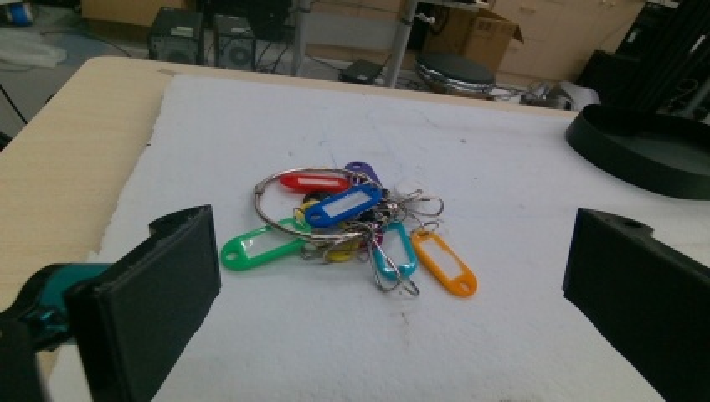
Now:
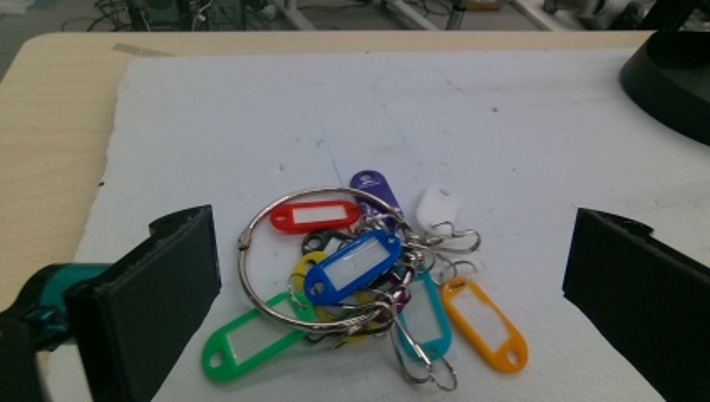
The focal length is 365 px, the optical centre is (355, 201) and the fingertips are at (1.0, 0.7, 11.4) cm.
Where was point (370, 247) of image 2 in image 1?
[357, 195]
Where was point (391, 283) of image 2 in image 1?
[371, 221]
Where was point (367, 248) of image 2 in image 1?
[354, 196]
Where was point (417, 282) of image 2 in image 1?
[392, 230]
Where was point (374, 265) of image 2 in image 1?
[359, 204]
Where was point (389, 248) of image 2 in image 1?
[371, 195]
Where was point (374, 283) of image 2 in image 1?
[358, 220]
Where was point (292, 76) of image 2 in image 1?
[301, 99]
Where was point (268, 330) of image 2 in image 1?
[274, 240]
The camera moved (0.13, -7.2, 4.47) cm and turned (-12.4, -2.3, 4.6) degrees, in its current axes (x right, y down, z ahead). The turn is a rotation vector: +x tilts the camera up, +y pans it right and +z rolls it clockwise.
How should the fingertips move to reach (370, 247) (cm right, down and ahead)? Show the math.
Same point in image 1: (357, 195)
Lens distortion: small
Corrected for the turn = (357, 195) rotated by (12.4, 2.3, -4.6) degrees = (368, 114)
Shift in y = 114 - 247 = -133 px
Pixels from centre = 114 - 201 = -87 px
Depth = (focal length * move down - pixels from centre * move ahead) / shift = (365 * (-7.2) - (-87) * 4.47) / (-133) = (-2628 - (-388.89)) / (-133) = -2239.11 / (-133) = 16.8 cm
Right of the camera = (x - centre x) * depth / focal length = (370 - 355) * 16.8 / 365 = 0.7 cm
Down from the camera = (y - centre y) * depth / focal length = (247 - 201) * 16.8 / 365 = 2.1 cm
Offset = (right, down, depth) - fingertips = (0.7, 2.1, 16.8) - (1.0, 0.7, 11.4) = (-0.3, 1.4, 5.4) cm
Would closing now pinch that exact spot? no
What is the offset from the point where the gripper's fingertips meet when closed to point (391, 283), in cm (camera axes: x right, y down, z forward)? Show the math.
Same point in image 1: (371, 221)
Lens distortion: small
Corrected for the turn = (371, 221) rotated by (12.4, 2.3, -4.6) degrees = (384, 140)
Shift in y = 140 - 283 = -143 px
Pixels from centre = 140 - 201 = -61 px
Depth = (focal length * move down - pixels from centre * move ahead) / shift = (365 * (-7.2) - (-61) * 4.47) / (-143) = (-2628 - (-272.67)) / (-143) = -2355.33 / (-143) = 16.5 cm
Right of the camera = (x - centre x) * depth / focal length = (391 - 355) * 16.5 / 365 = 1.6 cm
Down from the camera = (y - centre y) * depth / focal length = (283 - 201) * 16.5 / 365 = 3.7 cm
Offset = (right, down, depth) - fingertips = (1.6, 3.7, 16.5) - (1.0, 0.7, 11.4) = (0.6, 3.0, 5.1) cm
Would closing now pinch that exact spot? no
